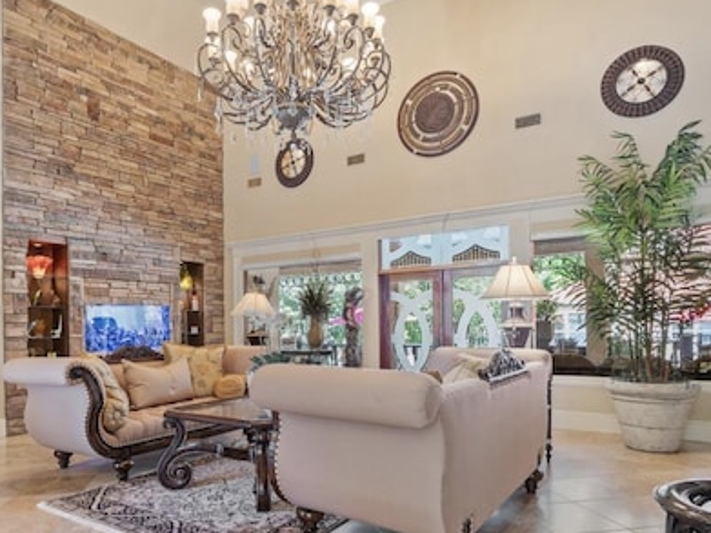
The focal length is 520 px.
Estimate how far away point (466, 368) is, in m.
2.670
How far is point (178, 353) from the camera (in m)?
5.066
